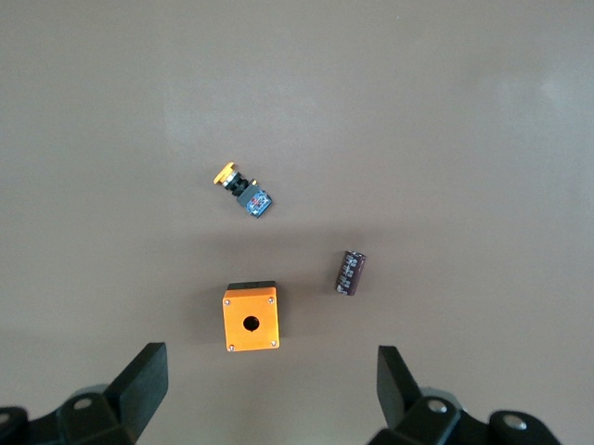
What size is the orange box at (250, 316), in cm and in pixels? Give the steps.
Real span ≈ 9.2 cm
Opposite edges: (248, 283), (253, 349)
Span in the image = sqrt((253 - 248)^2 + (349 - 283)^2) = 66 px
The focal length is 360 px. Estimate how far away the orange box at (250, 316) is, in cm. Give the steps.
Depth = focal length * real span / span in the image = 360 * 9.2 / 66 = 50.2 cm
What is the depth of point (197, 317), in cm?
54.3
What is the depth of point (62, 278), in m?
0.518
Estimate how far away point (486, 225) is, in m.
0.549
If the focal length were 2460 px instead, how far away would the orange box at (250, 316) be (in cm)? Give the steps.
Depth = focal length * real span / span in the image = 2460 * 9.2 / 66 = 342.9 cm
